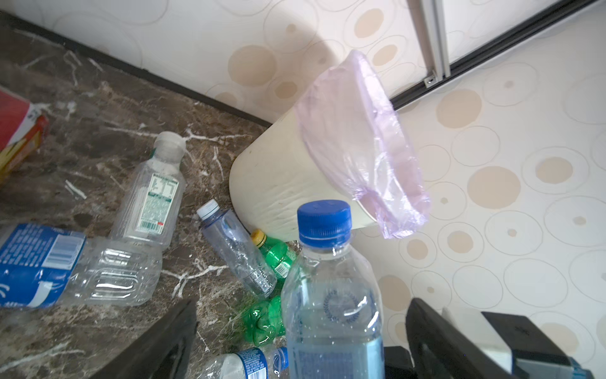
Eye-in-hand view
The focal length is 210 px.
A curtain is raised over the photo from its bottom edge. Which of the blue cap at [323, 216] or the white cap at [167, 136] gets covered first?
=> The blue cap
If this image were mirrored left-to-right, would the white cap at [167, 136] then be to the right or left of the blue cap at [323, 216]?
=> Right
In pixel coordinates, is x of the white cap at [167, 136] minus x of the blue cap at [323, 216] positive or negative?
=> Negative
Would the blue cap at [323, 216] take up less of the picture if it were relocated to the white cap at [167, 136]'s position?
=> Yes
Would the blue cap at [323, 216] lead if the white cap at [167, 136] and the blue cap at [323, 216] got reeled in toward the camera together?
=> Yes
If a level laser beam moves upward across the image from its bottom, which of the blue cap at [323, 216] or the white cap at [167, 136] does it cross first?
=> The blue cap
